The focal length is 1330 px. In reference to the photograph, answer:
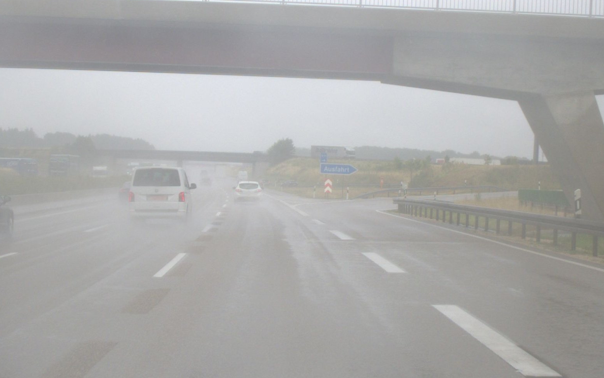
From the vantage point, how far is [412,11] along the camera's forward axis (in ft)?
139

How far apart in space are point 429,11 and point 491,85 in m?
3.47

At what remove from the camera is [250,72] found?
153ft

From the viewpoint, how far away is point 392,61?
144 feet

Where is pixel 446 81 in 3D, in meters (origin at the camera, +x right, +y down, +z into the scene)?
(4.82, -3.53, 44.24)

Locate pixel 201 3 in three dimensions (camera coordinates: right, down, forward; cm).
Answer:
(-320, -585, 4229)

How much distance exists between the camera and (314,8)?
4240cm

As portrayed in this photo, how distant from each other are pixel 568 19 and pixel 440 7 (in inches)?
162

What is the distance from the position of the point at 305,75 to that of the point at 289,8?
4.78m

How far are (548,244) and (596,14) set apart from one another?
1227cm

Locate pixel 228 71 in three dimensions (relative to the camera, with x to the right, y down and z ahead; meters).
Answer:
(-2.58, -4.12, 46.72)

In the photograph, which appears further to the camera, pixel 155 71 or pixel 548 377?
pixel 155 71

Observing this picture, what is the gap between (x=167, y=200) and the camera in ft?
134

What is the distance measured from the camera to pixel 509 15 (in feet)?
140

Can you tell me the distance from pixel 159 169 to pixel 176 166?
2.23 ft

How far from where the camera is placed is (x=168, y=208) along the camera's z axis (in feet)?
134

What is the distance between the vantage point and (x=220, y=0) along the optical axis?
139 feet

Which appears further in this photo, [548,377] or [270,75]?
[270,75]

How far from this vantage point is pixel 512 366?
11174mm

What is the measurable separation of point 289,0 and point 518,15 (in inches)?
290
